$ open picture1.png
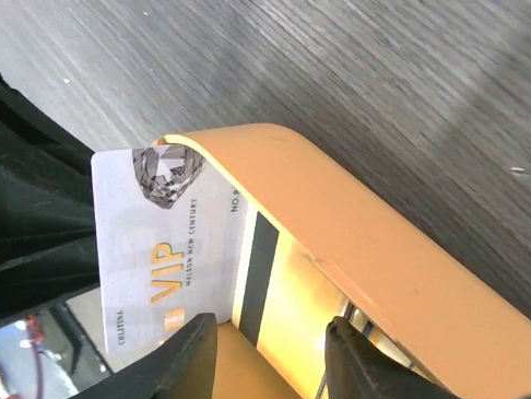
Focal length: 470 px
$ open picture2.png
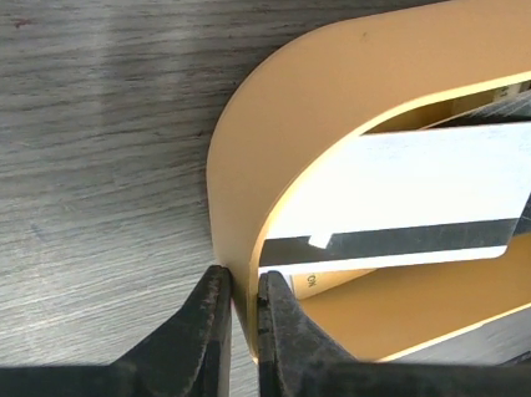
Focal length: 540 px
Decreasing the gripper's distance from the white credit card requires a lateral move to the right.
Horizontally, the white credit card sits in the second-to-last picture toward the left.
